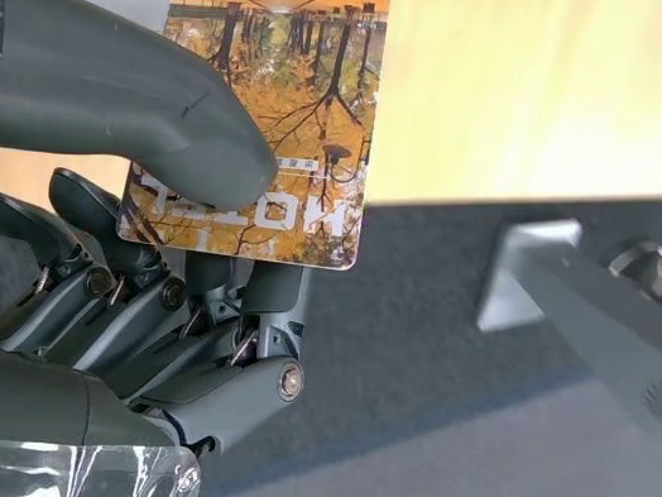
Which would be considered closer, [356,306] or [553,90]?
[553,90]

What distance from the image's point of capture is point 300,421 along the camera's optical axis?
1.431m

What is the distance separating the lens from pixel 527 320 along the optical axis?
1.714 meters

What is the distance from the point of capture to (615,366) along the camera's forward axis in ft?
4.301

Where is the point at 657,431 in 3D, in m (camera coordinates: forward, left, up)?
(1.263, -0.694, -0.396)

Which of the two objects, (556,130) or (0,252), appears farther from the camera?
(0,252)

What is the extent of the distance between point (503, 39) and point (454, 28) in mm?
34

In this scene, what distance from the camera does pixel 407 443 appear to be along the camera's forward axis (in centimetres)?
169.8

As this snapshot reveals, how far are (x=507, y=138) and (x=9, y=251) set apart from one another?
2.928ft

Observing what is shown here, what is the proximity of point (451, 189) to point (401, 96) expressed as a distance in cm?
7.0

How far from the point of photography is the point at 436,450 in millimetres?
1790

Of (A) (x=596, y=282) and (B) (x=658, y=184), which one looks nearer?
(B) (x=658, y=184)

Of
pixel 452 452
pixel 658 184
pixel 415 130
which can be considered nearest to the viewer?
pixel 415 130

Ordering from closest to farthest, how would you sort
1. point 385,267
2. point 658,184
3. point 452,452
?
point 658,184 → point 385,267 → point 452,452

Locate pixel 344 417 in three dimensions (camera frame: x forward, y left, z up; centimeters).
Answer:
(151.0, -3.2, -46.7)

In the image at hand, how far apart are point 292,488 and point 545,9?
147.9cm

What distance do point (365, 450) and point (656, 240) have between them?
1.158 m

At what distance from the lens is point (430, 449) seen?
1.774m

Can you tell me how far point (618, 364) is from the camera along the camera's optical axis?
1302mm

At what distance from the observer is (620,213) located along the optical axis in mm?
1746

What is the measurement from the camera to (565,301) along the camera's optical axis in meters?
1.399

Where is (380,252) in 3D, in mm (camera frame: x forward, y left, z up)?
(1332, -114, -10)

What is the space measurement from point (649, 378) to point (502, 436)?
79.9cm
